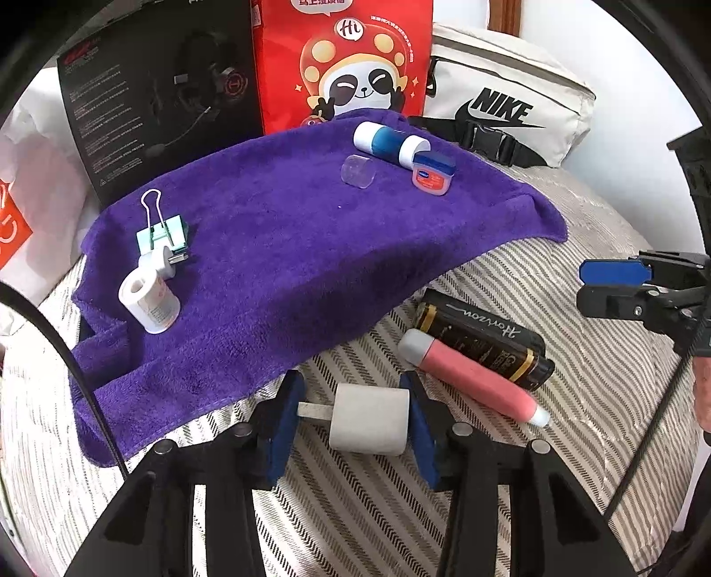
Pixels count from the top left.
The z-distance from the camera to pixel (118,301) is 0.134 metres.
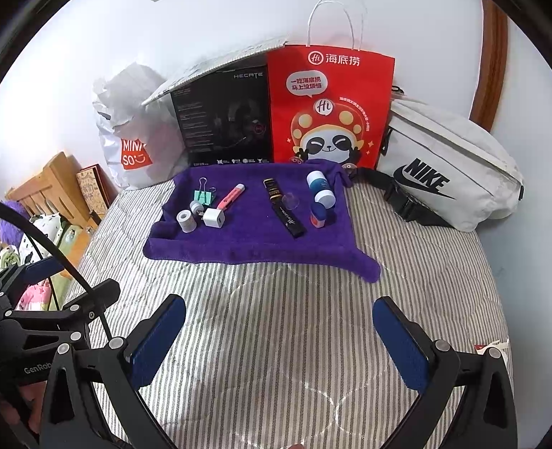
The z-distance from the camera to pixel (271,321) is 0.272 metres.
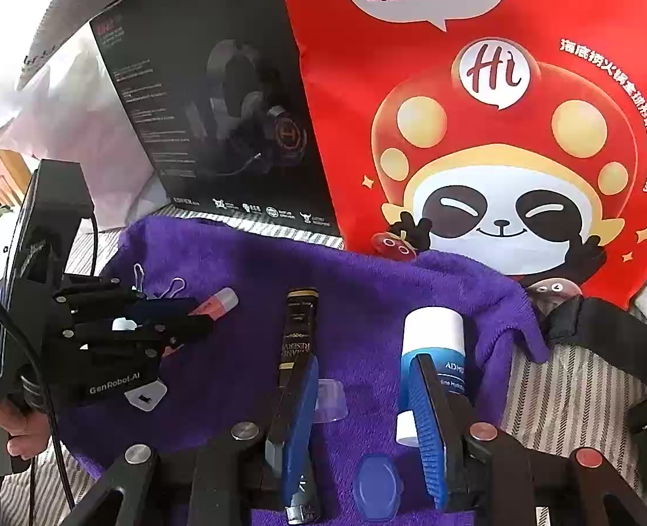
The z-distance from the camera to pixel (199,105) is 0.242 metres.
